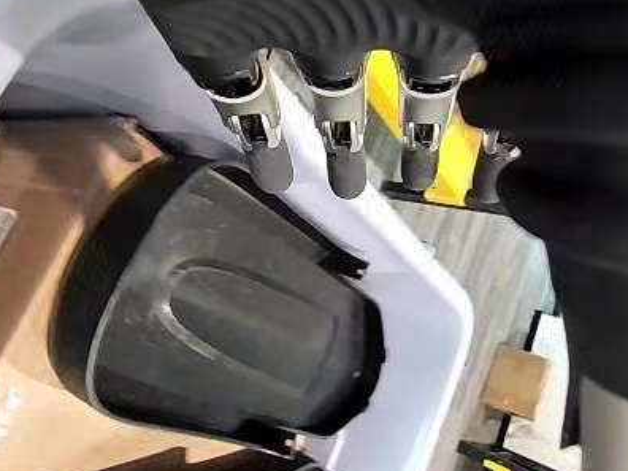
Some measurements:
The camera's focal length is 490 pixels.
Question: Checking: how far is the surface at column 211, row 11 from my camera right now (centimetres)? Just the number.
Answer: 8.8

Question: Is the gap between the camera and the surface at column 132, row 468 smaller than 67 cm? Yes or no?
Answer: yes

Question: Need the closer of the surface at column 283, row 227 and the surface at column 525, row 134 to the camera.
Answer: surface at column 525, row 134

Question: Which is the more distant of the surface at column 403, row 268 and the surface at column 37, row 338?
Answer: surface at column 403, row 268

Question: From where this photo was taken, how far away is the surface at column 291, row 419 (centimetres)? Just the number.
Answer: 35.5

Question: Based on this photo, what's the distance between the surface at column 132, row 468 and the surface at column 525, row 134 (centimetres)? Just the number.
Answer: 28.5

